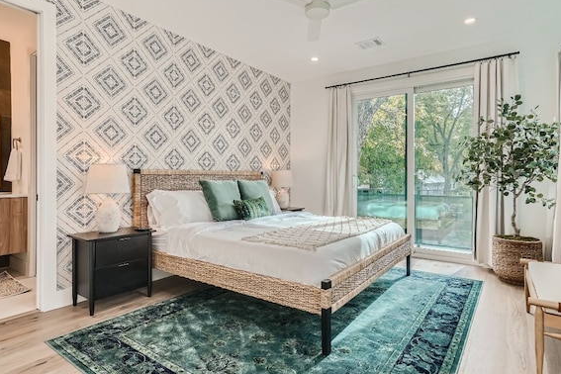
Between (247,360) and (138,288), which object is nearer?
(247,360)

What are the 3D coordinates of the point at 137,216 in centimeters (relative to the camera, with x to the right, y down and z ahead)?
(-155, 32, 353)

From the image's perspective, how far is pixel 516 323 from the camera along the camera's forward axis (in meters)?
2.57

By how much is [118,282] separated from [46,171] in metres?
1.14

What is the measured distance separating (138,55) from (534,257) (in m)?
4.73

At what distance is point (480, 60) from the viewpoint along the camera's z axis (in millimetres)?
4189

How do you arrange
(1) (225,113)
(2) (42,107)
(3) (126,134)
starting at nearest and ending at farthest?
1. (2) (42,107)
2. (3) (126,134)
3. (1) (225,113)

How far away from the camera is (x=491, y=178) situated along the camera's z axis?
3755 millimetres

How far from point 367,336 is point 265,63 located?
4.03 m

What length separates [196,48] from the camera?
416cm

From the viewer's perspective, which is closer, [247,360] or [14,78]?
[247,360]

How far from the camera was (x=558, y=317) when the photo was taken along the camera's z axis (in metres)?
1.84

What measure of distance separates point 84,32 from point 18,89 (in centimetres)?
159

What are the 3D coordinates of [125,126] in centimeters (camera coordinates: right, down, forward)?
(-162, -64, 342)

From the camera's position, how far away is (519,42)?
3.98 metres

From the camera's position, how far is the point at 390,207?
5.08m

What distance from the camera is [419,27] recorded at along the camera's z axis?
12.2 ft

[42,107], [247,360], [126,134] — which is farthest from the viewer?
[126,134]

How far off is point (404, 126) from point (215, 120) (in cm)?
282

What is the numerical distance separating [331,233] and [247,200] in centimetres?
137

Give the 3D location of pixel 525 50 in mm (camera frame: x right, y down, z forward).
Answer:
(2970, -1646, 3954)

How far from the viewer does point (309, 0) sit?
3.11 m

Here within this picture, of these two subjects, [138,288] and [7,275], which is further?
[7,275]
